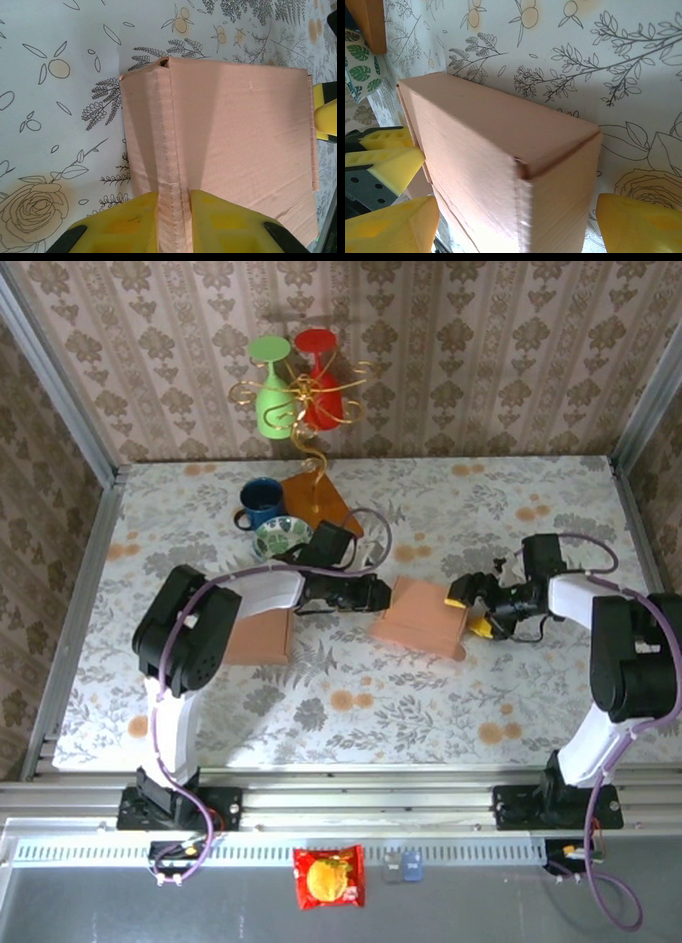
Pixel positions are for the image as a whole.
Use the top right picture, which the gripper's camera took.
fingertip offset to the box at (502, 158): 0.6 cm to the left; 3.1 cm up; 0.9 cm back.
